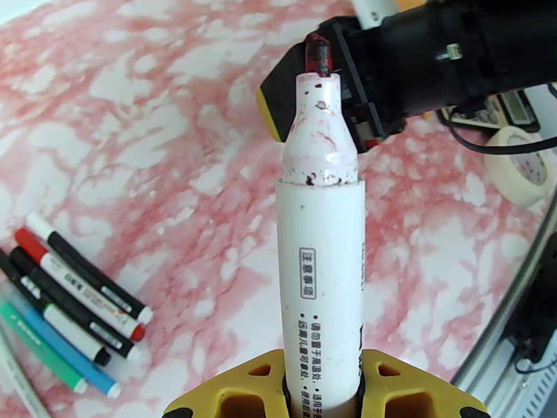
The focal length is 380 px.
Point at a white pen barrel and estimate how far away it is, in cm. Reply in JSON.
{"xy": [320, 221], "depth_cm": 6.2}
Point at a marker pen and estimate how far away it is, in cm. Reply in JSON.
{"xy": [38, 225], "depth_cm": 24.6}
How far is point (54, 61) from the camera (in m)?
0.34
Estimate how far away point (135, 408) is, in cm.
21.8
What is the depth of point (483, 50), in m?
0.15
